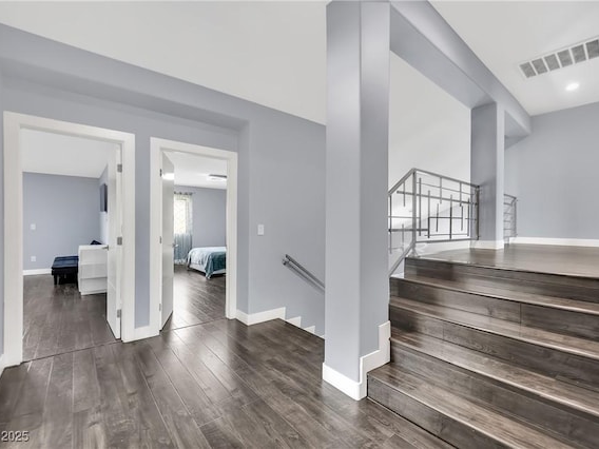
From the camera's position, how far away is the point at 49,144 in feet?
15.8

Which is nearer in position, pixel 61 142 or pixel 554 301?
pixel 554 301

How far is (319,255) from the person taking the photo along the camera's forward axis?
4068mm

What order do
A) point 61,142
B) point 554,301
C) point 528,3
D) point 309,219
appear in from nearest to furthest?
1. point 554,301
2. point 528,3
3. point 309,219
4. point 61,142

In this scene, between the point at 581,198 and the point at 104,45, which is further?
the point at 581,198

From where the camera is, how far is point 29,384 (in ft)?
6.84

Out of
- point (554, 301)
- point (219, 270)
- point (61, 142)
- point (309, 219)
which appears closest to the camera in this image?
point (554, 301)

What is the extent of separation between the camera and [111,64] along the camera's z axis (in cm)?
245

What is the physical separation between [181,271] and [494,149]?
23.5ft

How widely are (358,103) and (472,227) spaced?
3.03 meters

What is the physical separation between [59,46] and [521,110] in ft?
19.3

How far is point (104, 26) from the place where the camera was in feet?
6.95

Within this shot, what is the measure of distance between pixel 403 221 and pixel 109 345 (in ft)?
21.2

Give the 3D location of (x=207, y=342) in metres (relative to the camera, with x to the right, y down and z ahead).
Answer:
(-0.90, 1.16, 2.82)

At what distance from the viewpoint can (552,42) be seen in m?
2.78

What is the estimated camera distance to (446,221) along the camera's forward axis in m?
6.58

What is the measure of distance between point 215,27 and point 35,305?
4696mm

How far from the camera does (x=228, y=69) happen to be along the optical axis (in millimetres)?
2678

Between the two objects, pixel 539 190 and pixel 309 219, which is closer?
pixel 309 219

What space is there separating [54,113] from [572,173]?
22.6 feet

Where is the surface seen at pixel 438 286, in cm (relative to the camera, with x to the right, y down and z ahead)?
(110, 49, 221)

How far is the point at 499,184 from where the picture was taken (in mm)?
3739

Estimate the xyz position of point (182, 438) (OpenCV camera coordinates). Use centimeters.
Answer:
(-62, 114, 152)
